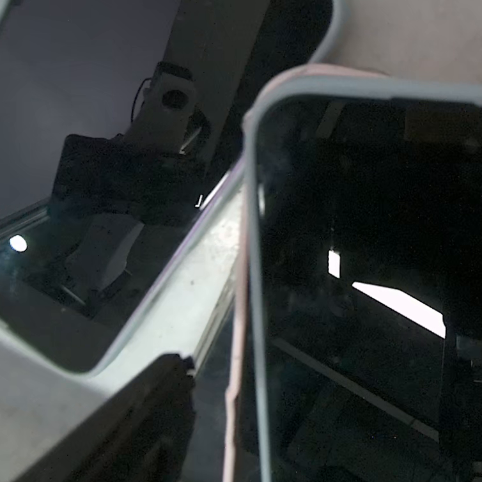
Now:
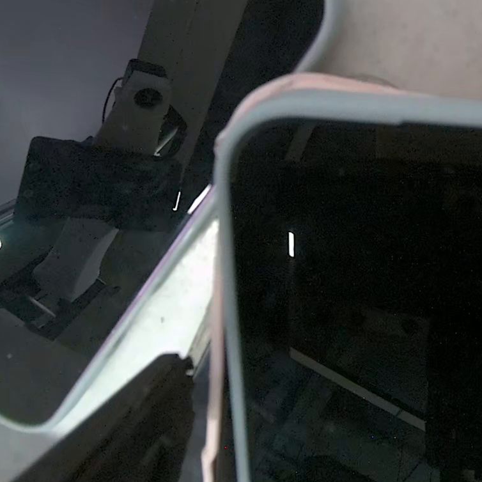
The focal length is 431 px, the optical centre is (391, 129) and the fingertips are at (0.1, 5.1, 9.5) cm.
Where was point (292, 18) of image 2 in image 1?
[305, 19]
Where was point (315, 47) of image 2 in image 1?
[324, 43]
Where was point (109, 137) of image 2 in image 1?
[137, 136]
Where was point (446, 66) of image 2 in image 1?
[437, 60]
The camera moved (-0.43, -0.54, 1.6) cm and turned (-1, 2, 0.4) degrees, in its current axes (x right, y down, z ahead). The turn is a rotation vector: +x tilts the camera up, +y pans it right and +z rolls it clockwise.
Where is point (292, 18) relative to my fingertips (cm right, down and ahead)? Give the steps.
Same point in image 1: (305, 19)
Lens distortion: small
Corrected for the turn = (305, 19) rotated by (1, -2, -0.4) degrees = (288, 11)
Disparity in y = 11 − 18 = -7 px, too small to triangulate
Estimated depth ≈ 9.1 cm
Right of the camera = (x − centre x) × depth / focal length = (292 − 391) × 9.1 / 431 = -2.1 cm
Down from the camera = (y − centre y) × depth / focal length = (18 − 129) × 9.1 / 431 = -2.3 cm
Offset = (right, down, depth) − fingertips = (-2.1, -2.3, 9.1) − (0.1, 5.1, 9.5) = (-2.2, -7.4, -0.4) cm
If I closed now, would that point be between the fingertips? no
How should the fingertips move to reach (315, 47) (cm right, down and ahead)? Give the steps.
Same point in image 1: (324, 43)
Lens distortion: small, but non-square pixels can throw off triangulation
Estimated depth ≈ 9.3 cm
Right of the camera ≈ -1.6 cm
Down from the camera ≈ -1.6 cm
Offset = (right, down, depth) − fingertips = (-1.6, -1.6, 9.3) − (0.1, 5.1, 9.5) = (-1.7, -6.7, -0.2) cm
If I closed now, would that point be between the fingertips? no
